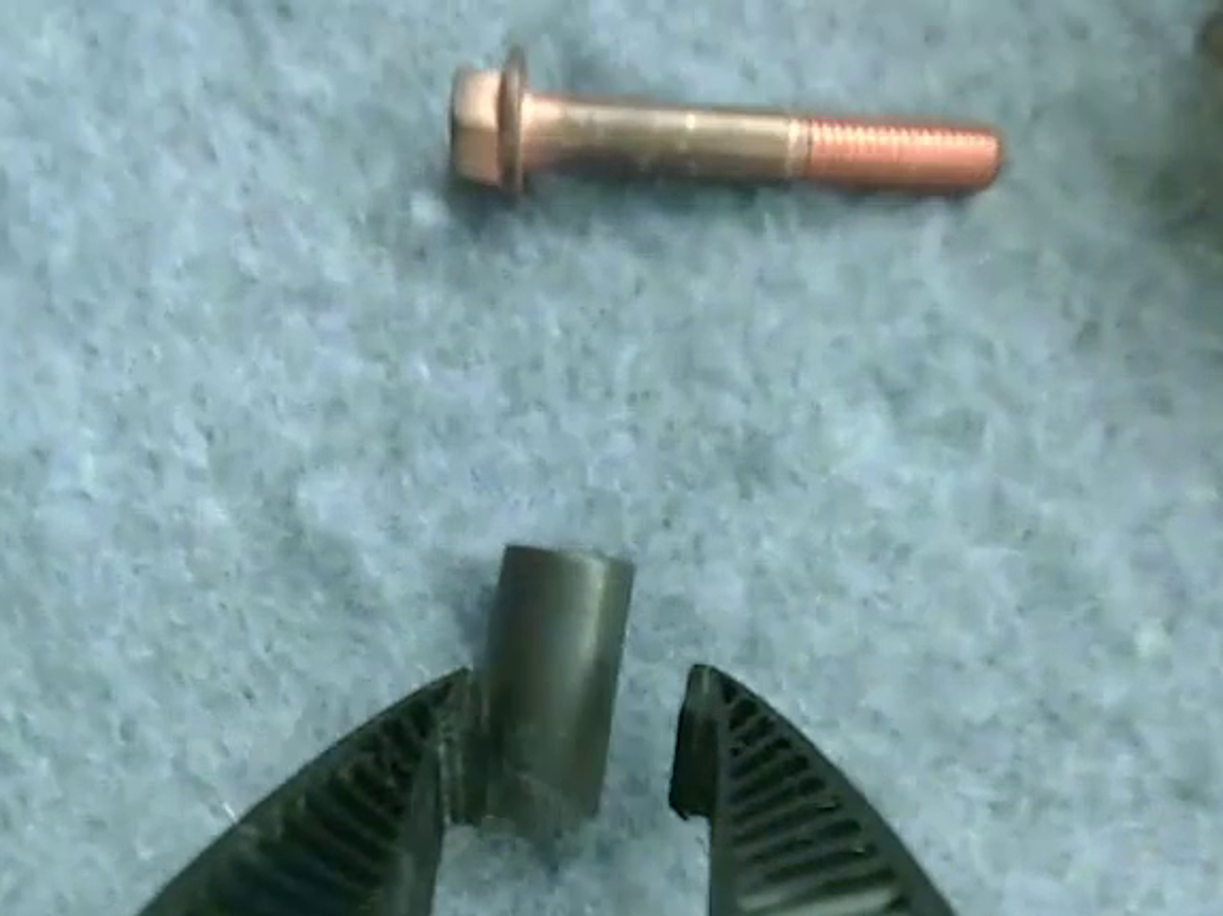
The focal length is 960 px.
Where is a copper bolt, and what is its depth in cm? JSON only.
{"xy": [510, 128], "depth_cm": 12.6}
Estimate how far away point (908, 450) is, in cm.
13.4
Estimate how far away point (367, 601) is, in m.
0.14
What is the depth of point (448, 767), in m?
0.11
